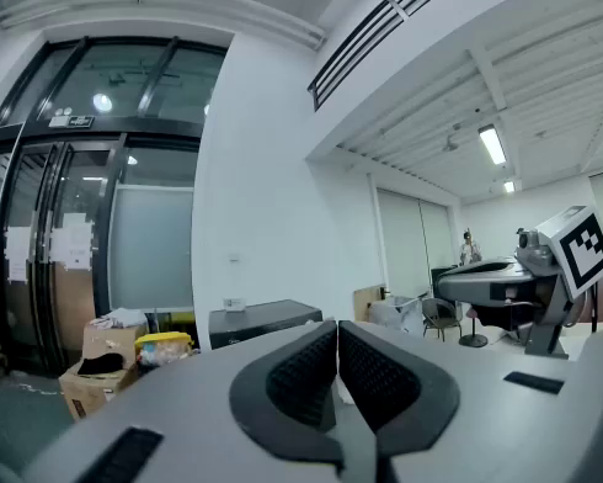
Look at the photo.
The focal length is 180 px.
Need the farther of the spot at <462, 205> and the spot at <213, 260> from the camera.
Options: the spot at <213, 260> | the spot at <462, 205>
the spot at <462, 205>

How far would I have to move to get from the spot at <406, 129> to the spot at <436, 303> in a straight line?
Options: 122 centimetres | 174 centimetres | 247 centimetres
247 centimetres

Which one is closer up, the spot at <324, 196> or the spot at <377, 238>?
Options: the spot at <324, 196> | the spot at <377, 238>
the spot at <324, 196>

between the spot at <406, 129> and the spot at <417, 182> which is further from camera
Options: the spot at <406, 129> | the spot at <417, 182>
the spot at <417, 182>

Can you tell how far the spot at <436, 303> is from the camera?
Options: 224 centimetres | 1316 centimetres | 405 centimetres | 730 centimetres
224 centimetres

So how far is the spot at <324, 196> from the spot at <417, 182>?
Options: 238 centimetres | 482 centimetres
238 centimetres

